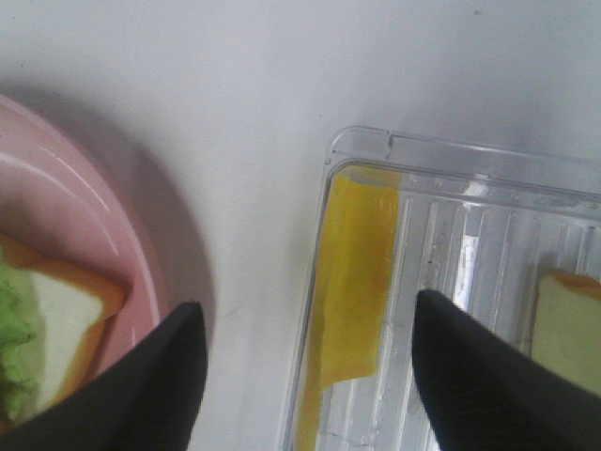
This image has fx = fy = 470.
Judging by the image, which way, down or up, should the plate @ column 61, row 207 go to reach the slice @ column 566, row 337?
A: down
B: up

A

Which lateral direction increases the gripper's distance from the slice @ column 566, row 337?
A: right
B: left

B

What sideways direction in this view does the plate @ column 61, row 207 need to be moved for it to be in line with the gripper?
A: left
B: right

B

